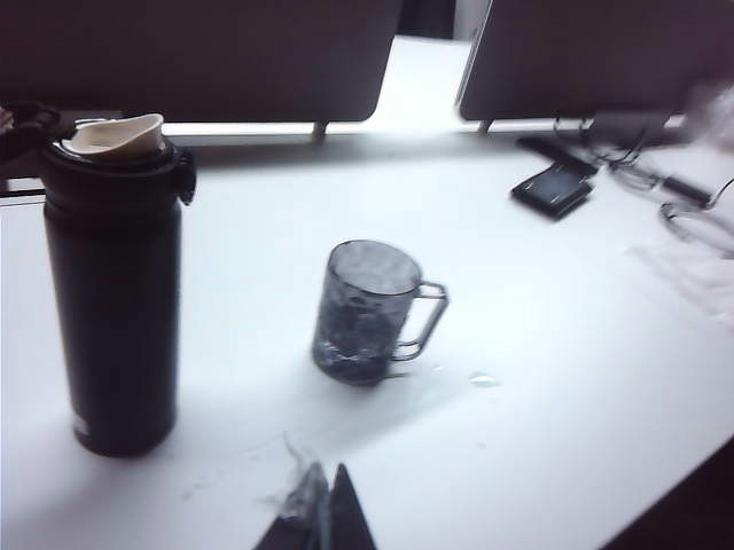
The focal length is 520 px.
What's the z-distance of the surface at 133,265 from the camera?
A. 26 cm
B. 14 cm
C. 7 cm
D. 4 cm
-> A.
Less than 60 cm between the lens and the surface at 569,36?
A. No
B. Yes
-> A.
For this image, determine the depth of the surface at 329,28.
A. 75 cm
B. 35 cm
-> A.
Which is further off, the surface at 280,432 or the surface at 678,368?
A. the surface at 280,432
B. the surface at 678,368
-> B.
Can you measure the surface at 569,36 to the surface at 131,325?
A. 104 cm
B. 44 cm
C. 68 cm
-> A.
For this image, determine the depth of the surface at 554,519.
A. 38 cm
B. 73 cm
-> A.
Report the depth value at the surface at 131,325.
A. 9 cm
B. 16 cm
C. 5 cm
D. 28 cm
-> D.
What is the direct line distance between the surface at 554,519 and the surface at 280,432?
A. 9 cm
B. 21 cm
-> B.
